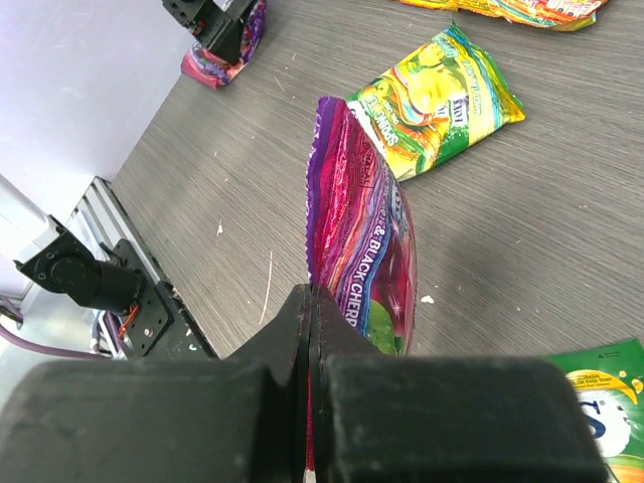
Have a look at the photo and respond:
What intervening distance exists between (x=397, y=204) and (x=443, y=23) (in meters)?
0.309

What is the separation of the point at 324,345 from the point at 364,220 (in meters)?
0.084

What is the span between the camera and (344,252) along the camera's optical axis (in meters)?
0.154

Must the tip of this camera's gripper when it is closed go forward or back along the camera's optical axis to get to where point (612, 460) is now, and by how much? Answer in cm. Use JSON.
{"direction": "forward", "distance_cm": 6.4}

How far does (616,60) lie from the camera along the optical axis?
29.5 centimetres

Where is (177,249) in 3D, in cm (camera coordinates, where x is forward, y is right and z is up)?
(53.3, -18.8, -0.4)

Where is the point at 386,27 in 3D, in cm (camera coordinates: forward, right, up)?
(43.6, 7.8, 24.3)

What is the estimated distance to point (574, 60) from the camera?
31.2 cm

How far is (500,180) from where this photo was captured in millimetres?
317

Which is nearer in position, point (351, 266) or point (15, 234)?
point (351, 266)

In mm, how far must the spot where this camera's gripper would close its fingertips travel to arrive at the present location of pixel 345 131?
64

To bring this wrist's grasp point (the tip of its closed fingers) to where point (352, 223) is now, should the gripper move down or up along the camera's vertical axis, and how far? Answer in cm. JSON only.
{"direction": "up", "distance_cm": 2.7}

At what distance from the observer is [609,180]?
0.900 ft

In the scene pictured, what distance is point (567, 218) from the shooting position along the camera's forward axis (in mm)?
282

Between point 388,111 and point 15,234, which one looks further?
point 15,234

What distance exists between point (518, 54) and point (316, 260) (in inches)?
12.33

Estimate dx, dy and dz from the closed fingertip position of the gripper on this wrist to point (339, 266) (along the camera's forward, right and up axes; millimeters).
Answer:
(3, 11, 10)

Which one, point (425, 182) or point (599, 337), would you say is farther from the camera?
point (425, 182)

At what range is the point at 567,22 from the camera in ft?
1.008

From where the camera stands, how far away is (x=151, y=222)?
590 millimetres

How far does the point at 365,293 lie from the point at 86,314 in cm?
60.2

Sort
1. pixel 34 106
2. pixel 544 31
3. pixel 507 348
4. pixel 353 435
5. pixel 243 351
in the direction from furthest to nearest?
1. pixel 34 106
2. pixel 544 31
3. pixel 507 348
4. pixel 243 351
5. pixel 353 435

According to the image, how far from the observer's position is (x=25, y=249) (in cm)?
41.7

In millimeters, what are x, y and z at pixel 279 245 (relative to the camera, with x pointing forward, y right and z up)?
(431, -41, 1)

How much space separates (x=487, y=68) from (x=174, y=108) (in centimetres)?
50.3

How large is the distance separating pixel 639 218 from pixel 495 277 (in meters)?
0.097

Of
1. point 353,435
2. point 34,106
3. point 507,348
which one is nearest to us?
point 353,435
